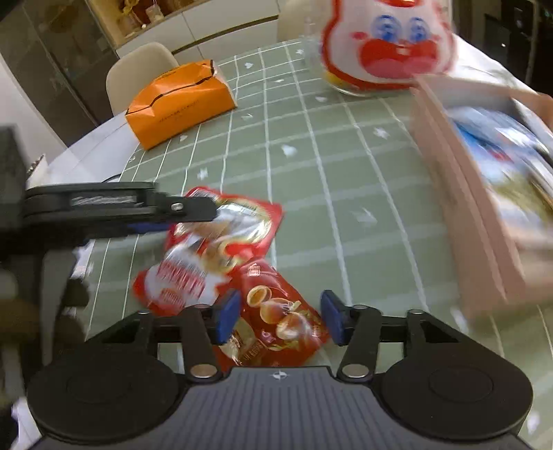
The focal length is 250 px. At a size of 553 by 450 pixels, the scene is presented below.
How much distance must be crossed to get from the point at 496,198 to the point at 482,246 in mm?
44

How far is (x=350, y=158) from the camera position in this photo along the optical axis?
230 millimetres

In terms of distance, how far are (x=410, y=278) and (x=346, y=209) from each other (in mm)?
75

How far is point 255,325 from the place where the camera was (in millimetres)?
135

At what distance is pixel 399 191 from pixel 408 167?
0.031 metres

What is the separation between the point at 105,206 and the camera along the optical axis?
11.2cm

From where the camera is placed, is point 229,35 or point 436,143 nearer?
point 436,143

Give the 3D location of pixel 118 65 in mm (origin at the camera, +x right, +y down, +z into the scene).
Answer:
(-755, -785, 838)

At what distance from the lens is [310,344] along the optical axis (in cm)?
12.3

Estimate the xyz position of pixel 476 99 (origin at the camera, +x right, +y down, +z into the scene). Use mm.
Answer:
(195, -131, 172)

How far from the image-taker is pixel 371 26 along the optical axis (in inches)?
7.84

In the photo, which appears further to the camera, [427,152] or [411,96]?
[411,96]

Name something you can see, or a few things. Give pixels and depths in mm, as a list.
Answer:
- tablecloth [345, 173]: 221 mm
- pink cardboard box [484, 194]: 108 mm
- orange tissue pouch [179, 100]: 303 mm

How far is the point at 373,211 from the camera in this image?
7.59 inches

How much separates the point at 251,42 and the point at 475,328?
49.68 inches

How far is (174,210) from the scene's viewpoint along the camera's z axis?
15.3 centimetres

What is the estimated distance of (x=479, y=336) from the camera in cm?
11.9

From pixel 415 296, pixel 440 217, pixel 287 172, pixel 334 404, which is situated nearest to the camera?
pixel 334 404
